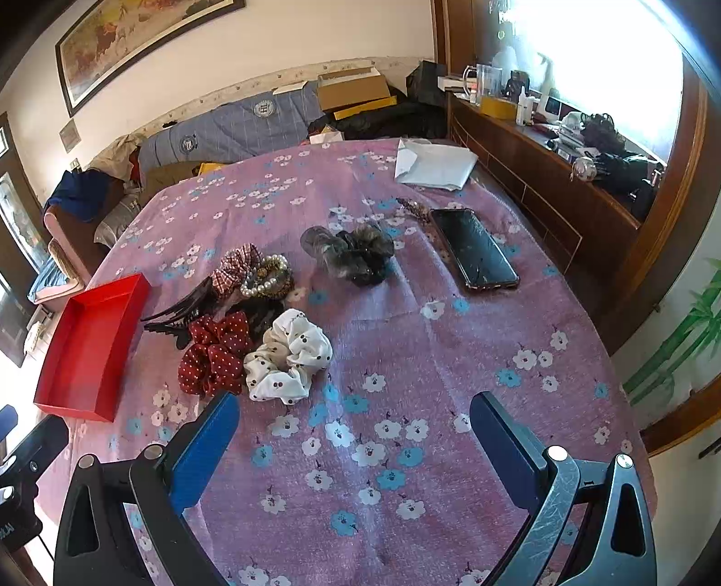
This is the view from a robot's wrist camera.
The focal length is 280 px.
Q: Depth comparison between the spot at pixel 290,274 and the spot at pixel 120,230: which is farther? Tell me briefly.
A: The more distant is the spot at pixel 120,230.
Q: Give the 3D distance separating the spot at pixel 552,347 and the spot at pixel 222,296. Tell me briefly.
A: That's roughly 0.386 meters.
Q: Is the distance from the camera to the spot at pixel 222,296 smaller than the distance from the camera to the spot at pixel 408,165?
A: Yes.
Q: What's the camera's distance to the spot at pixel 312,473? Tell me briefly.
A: Maybe 0.188 meters.
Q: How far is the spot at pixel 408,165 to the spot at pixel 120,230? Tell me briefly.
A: About 1.730 meters apart.
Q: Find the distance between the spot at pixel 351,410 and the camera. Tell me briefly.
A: Depth: 0.226 meters.
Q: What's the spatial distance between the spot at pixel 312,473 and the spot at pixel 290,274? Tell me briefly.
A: It comes to 0.230 meters.
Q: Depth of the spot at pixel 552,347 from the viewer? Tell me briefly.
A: Estimated at 0.239 meters.
